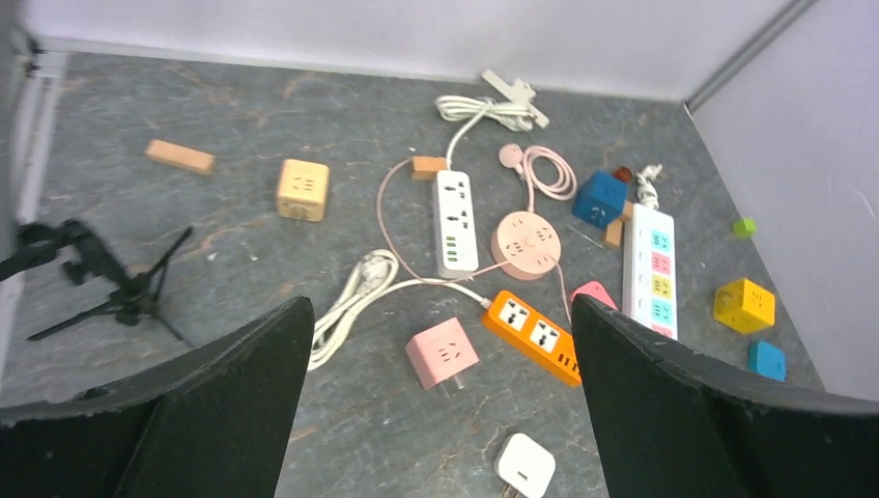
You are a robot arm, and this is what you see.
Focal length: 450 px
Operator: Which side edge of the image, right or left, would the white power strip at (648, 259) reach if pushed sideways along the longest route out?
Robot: left
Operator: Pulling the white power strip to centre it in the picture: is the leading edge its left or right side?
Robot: left
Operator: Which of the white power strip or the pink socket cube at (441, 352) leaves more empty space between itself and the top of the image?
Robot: the pink socket cube
